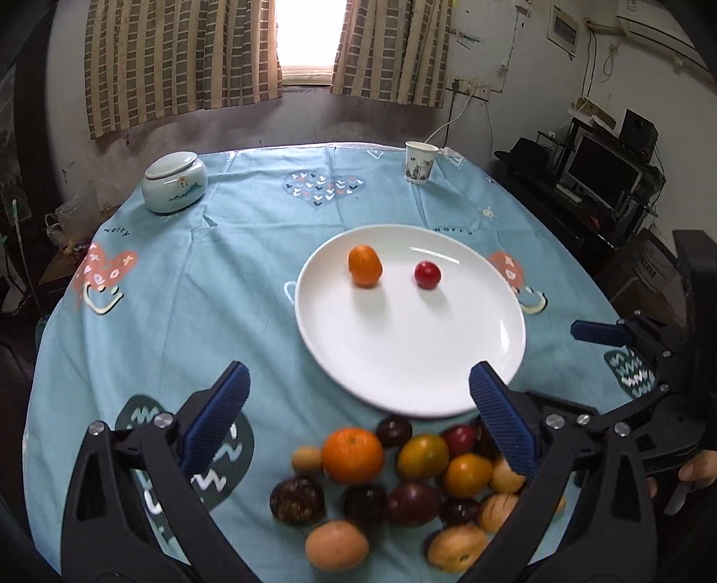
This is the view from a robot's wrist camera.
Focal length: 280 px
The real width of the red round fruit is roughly 0.035 metres.
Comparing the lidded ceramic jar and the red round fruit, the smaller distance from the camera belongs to the red round fruit.
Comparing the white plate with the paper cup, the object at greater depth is the paper cup.
